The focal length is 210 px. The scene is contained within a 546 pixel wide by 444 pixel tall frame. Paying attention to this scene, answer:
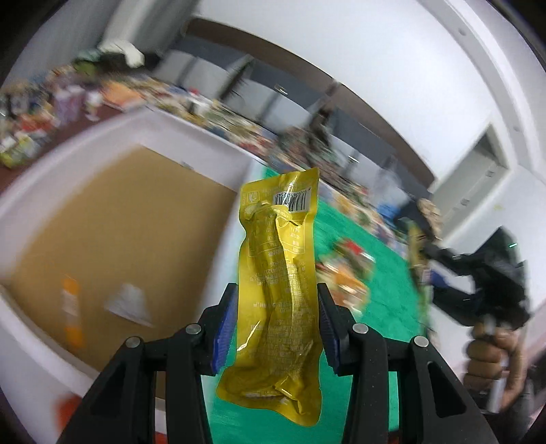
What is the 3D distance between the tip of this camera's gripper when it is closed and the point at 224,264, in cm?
11.0

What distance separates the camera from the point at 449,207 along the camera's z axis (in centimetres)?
191.6

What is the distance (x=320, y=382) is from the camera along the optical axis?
0.282 m

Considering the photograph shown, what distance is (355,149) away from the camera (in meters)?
1.287

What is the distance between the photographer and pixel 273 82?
107.4cm

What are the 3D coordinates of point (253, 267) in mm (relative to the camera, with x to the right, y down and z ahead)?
(-13, 19, 120)

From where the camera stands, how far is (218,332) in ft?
0.242

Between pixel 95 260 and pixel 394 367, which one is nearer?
pixel 394 367

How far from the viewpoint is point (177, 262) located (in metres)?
0.296

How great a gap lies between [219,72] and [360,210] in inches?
48.81

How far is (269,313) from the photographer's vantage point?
109 mm

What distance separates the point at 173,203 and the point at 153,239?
9.6cm

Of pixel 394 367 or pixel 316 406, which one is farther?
pixel 316 406

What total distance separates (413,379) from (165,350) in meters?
0.091

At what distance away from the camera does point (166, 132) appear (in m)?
0.394

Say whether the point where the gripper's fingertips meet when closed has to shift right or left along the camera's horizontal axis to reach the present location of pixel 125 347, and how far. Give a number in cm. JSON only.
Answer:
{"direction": "left", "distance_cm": 5.6}

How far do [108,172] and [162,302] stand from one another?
283 mm

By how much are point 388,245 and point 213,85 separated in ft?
4.751

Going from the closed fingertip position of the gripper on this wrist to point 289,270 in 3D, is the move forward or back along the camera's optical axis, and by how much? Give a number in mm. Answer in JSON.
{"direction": "back", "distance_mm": 21}

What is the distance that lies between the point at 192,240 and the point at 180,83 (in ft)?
4.131

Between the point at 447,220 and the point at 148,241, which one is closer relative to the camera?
the point at 148,241

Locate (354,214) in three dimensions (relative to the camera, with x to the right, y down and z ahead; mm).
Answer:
(418, -107, 1058)

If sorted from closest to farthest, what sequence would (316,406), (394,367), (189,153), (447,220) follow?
(394,367)
(316,406)
(189,153)
(447,220)

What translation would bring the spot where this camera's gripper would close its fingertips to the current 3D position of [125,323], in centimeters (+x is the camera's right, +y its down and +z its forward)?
(-18.5, 7.5, 6.4)

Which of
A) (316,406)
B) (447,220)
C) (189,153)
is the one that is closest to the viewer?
(316,406)

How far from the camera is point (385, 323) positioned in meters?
0.475

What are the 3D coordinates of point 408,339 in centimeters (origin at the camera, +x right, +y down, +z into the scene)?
(40.3, 31.7, 48.8)
